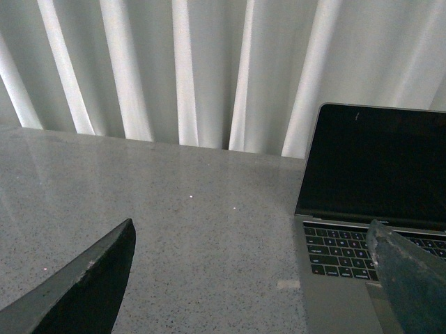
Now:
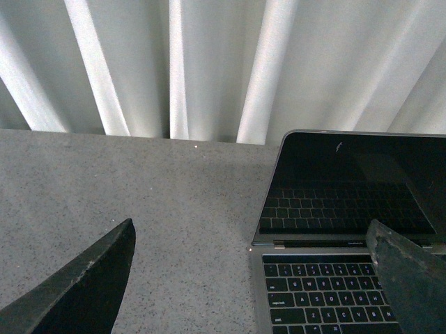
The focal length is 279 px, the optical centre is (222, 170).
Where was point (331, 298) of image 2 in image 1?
[360, 253]
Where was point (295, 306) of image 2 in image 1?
[330, 254]
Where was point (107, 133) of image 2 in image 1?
[181, 143]
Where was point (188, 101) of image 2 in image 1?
[247, 117]
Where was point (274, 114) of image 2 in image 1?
hidden
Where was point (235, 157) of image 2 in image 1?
[280, 164]
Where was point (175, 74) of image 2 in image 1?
[239, 95]
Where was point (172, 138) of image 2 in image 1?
[230, 149]
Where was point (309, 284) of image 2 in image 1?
[342, 243]
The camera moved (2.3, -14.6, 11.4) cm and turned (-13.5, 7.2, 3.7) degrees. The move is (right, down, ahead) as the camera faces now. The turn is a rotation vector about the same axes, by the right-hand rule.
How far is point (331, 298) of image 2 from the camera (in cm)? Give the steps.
Same point in image 1: (360, 253)
Lens distortion: small
Without the rotation = (360, 253) rotated by (13.5, -7.2, -3.7) degrees = (317, 175)
Parallax in y = 175 - 298 = -123 px
Pixels from centre = 175 - 170 = 5 px
Depth = (focal length * move down - pixels from centre * move ahead) / parallax = (279 * (-14.6) - 5 * 11.4) / (-123) = (-4073.4 - 57) / (-123) = -4130.4 / (-123) = 33.6 cm
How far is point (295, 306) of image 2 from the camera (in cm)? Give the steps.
Same point in image 1: (330, 254)
Lens distortion: small
Without the rotation = (330, 254) rotated by (13.5, -7.2, -3.7) degrees = (291, 179)
Parallax in y = 179 - 306 = -127 px
Pixels from centre = 179 - 170 = 9 px
Depth = (focal length * move down - pixels from centre * move ahead) / parallax = (279 * (-14.6) - 9 * 11.4) / (-127) = (-4073.4 - 102.6) / (-127) = -4176 / (-127) = 32.9 cm
